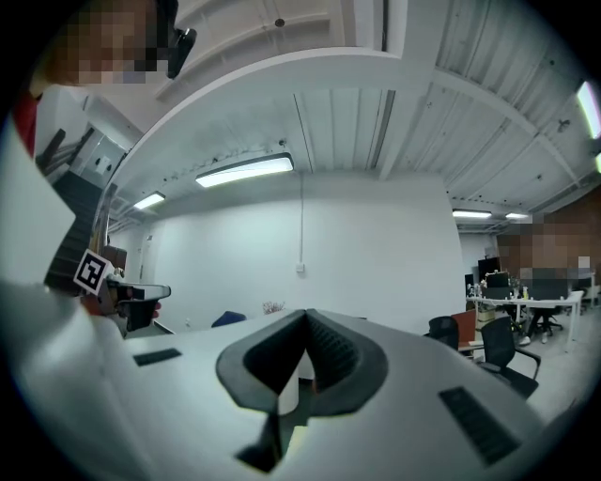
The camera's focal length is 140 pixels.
I'd like the distance from the camera to the spot at pixel 371,215.
(A) 1.68 m (B) 1.07 m (C) 0.68 m (D) 2.63 m
-> A
Give an estimate of the distance between the spot at pixel 377,138 and the spot at pixel 371,215.
(A) 0.94 m (B) 1.81 m
-> A
How far away from the viewer does the spot at pixel 221,300 sit?
(A) 2.48 m (B) 1.63 m (C) 3.78 m
-> B
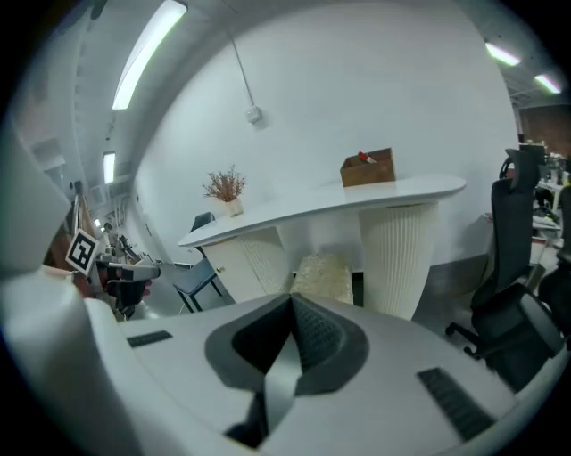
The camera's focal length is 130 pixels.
I'd like the distance from the camera to the spot at pixel 185,172.
(A) 3.51 m (B) 1.22 m (C) 2.07 m (D) 5.95 m
-> B
Give an estimate of the distance between the spot at pixel 413,240 and the spot at pixel 236,191.
(A) 1.62 m (B) 0.81 m
-> B
How far away from the viewer does the spot at pixel 356,188 sit?
(A) 0.67 m (B) 0.45 m (C) 1.02 m (D) 0.30 m
-> B
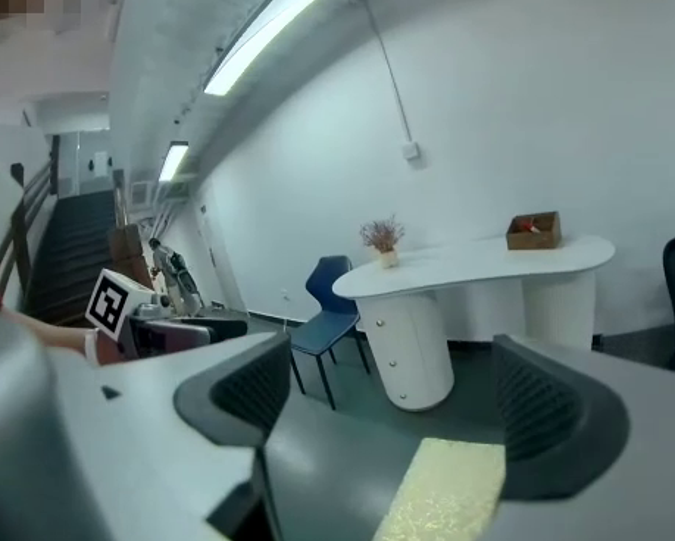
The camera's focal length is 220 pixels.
I'd like the distance from the camera to the spot at pixel 438,166.
(A) 1.10 m (B) 0.51 m (C) 0.35 m (D) 0.75 m
-> A
Give an estimate of the distance between the spot at pixel 280,247 and the spot at pixel 550,119.
(A) 4.74 m (B) 2.39 m
-> B
How far away from the viewer does the spot at pixel 481,327 sit?
(A) 2.03 m (B) 3.47 m (C) 1.18 m (D) 0.69 m
-> C
